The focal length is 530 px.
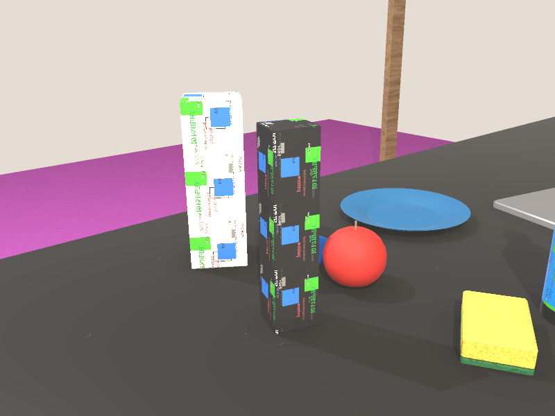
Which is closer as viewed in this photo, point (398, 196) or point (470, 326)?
point (470, 326)

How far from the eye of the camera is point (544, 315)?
54.7cm

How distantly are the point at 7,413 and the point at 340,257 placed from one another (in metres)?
0.348

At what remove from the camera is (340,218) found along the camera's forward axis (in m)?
0.832

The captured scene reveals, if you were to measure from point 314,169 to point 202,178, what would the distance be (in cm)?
19.0

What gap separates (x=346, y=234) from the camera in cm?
59.5

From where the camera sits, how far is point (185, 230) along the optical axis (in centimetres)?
78.9

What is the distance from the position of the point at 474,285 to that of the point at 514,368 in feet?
0.542

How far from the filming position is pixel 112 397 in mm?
439

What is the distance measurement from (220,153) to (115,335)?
233mm

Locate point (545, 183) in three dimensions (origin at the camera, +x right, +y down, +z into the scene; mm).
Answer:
(507, -47, 993)

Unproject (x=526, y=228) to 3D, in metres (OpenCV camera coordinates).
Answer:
(0.370, 0.030, 0.782)

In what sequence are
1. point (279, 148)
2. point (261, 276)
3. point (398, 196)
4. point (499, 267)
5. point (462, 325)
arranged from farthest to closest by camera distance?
point (398, 196), point (499, 267), point (261, 276), point (462, 325), point (279, 148)

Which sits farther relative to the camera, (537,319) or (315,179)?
(537,319)

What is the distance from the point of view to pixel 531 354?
45.2 cm

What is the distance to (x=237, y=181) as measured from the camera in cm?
63.3

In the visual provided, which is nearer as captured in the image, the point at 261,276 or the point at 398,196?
the point at 261,276

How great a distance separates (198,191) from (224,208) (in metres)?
0.038

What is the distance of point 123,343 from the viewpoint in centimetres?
51.3

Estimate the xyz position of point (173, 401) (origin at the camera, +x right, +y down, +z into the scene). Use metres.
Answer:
(-0.086, 0.160, 0.434)

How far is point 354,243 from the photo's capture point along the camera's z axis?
1.915 feet

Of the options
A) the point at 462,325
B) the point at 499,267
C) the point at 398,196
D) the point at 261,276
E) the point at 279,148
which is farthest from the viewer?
the point at 398,196

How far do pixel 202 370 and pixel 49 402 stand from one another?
12.8 cm
